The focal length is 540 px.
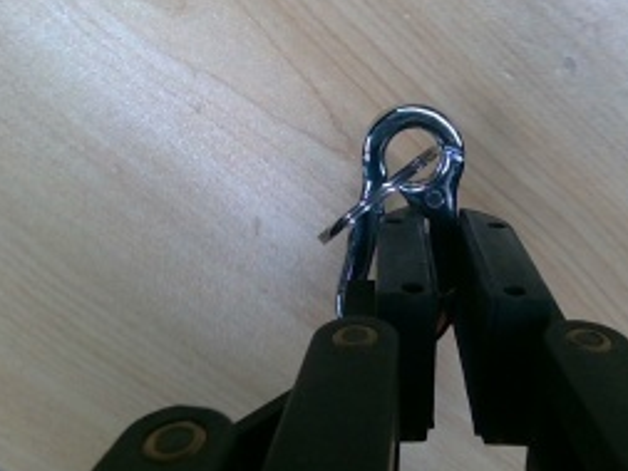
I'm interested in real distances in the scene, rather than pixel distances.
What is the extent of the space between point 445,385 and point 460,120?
0.070 metres

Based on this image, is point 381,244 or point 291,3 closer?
point 381,244

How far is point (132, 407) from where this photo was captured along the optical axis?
15.5 centimetres

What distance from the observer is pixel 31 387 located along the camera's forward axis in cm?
15.6

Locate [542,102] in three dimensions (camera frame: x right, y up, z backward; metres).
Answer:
(0.052, 0.030, -0.117)

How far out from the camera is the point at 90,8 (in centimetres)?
12.6

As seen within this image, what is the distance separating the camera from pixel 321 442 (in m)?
0.055

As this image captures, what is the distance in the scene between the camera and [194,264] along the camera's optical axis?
0.459ft

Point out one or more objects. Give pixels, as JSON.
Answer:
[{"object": "metal key ring clasp", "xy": [403, 182]}]

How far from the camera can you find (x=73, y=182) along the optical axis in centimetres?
13.8

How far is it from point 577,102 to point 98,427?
150mm

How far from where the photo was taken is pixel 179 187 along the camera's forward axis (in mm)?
135

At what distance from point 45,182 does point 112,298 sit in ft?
0.105

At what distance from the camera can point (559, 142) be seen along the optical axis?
0.390 feet

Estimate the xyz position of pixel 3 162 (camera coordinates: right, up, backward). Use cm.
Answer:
(-7.2, 1.7, -13.9)

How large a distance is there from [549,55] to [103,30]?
0.099 metres

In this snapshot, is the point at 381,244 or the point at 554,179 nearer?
the point at 381,244

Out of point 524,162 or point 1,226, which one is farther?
point 1,226
